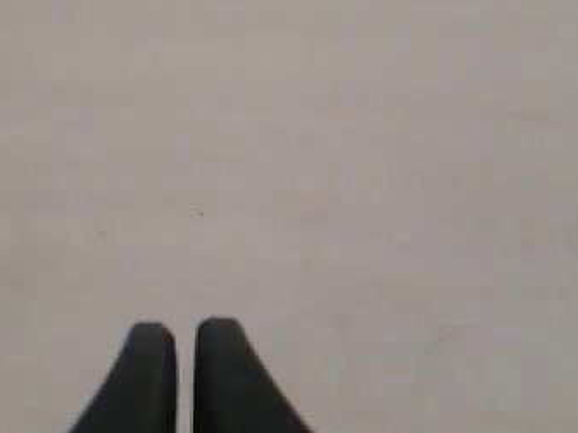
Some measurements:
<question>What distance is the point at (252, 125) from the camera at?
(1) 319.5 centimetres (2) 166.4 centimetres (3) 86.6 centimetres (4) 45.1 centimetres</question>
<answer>4</answer>
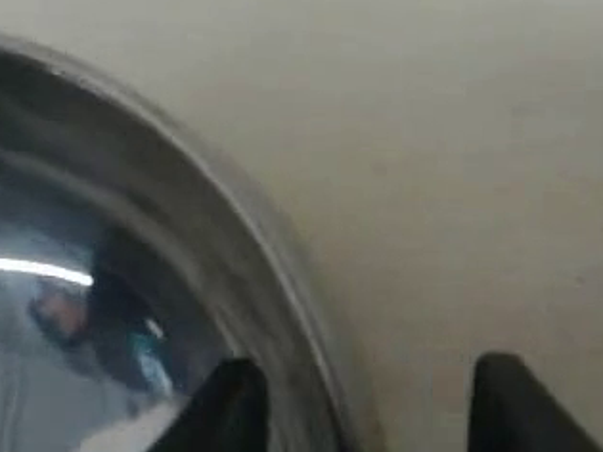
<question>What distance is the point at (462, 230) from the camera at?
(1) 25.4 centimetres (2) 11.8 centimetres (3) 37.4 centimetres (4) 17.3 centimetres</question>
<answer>4</answer>
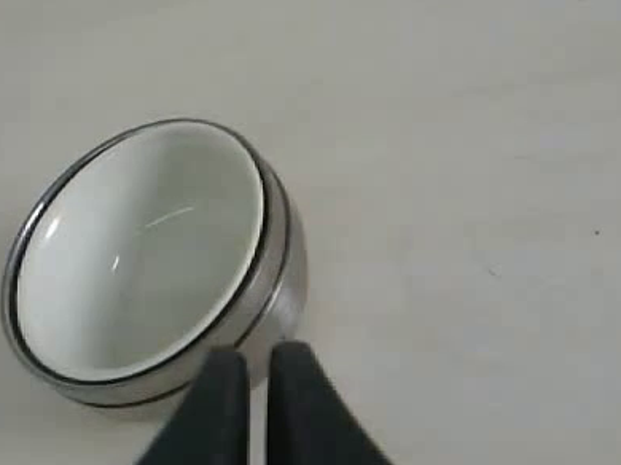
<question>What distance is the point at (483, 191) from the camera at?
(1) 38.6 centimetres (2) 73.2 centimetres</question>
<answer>1</answer>
